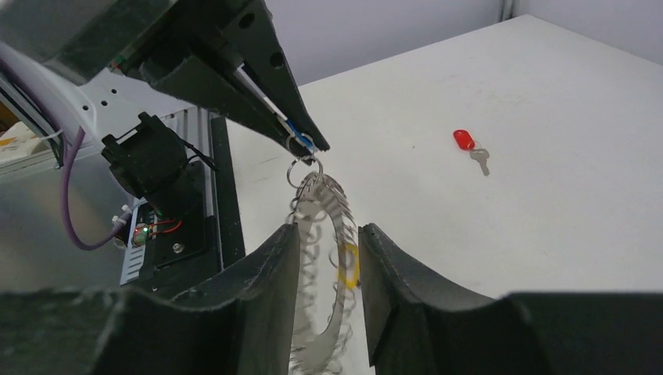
What's the sideways correction so the jaws line up with the red key at (461, 136)? (Unit: cm) Round it. Just the number. Use signs: + is right.
19

how much further forward from the jaw tips to the red key at (461, 136)
(Unit: cm) Round it. Just the number.
30

